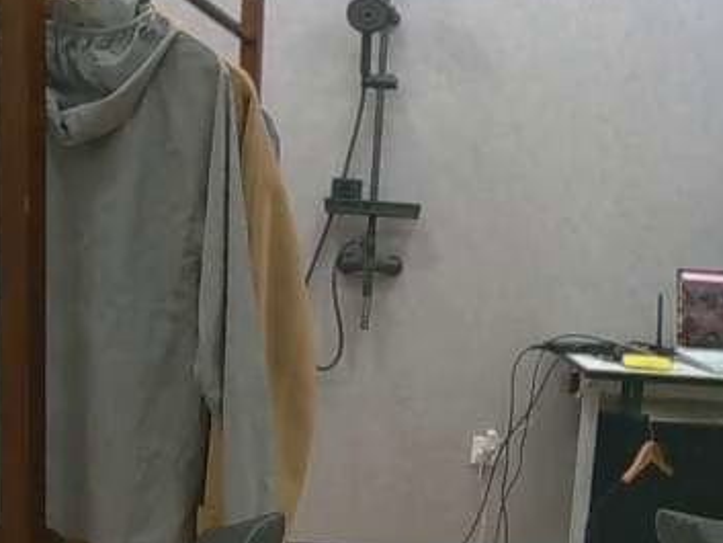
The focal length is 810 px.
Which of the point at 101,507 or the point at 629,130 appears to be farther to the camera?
the point at 629,130

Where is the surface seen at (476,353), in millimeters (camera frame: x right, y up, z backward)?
(358, -256, -2478)

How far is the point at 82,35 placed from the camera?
1.001 metres

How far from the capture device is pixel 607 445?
7.191 feet

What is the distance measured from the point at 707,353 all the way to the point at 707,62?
0.901m

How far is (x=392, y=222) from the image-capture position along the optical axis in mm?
2479

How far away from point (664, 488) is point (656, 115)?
1129 millimetres

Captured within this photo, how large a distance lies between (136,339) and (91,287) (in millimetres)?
82

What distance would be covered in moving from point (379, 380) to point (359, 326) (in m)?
0.177

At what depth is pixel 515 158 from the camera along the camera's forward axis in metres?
2.454

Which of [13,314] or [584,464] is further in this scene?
[584,464]

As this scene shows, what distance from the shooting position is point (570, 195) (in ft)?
8.034

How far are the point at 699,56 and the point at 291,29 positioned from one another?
1.227m

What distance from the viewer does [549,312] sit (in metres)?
2.463

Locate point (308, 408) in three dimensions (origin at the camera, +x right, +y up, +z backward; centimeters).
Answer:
(-7.0, -18.4, -107.5)

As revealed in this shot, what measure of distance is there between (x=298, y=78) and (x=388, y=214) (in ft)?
1.634

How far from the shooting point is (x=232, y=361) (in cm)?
93.5

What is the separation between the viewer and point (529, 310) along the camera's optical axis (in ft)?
8.091

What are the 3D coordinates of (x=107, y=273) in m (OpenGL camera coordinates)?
(-0.303, -0.004, -0.999)

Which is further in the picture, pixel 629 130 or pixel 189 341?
pixel 629 130

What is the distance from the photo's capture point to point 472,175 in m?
2.463
